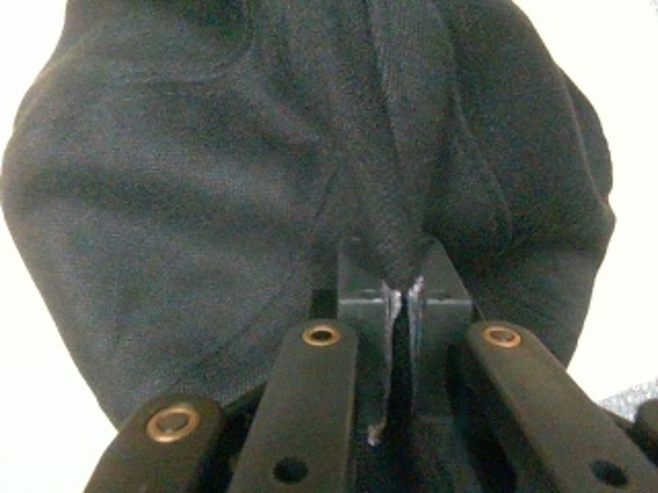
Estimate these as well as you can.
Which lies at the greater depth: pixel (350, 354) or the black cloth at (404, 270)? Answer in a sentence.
Out of pixel (350, 354) and the black cloth at (404, 270), the one further from the camera is the black cloth at (404, 270).

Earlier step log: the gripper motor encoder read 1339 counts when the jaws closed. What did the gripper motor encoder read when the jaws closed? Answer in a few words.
1339 counts

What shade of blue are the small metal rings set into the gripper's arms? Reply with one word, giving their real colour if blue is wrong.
Gold

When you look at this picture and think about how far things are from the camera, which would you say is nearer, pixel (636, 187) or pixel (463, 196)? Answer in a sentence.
In the depth comparison of pixel (636, 187) and pixel (463, 196), the closer one is pixel (463, 196).

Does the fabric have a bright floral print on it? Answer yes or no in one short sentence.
No, the fabric looks plain.

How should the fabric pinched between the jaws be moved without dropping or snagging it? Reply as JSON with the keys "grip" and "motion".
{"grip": "keep the jaws closed firmly on the gathered folds", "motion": "lift slowly and smoothly so the loose parts do not catch"}

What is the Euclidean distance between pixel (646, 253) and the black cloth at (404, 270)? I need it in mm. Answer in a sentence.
The distance of pixel (646, 253) from the black cloth at (404, 270) is about 305 millimeters.

